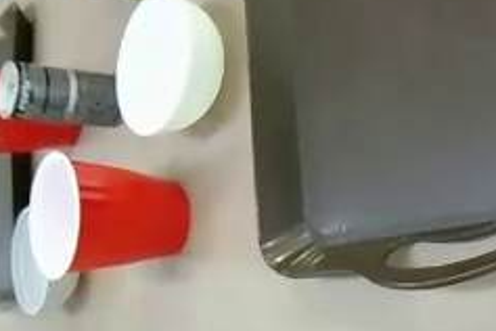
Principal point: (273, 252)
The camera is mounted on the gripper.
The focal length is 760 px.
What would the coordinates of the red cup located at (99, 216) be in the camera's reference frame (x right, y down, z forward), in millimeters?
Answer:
(-128, -26, 547)
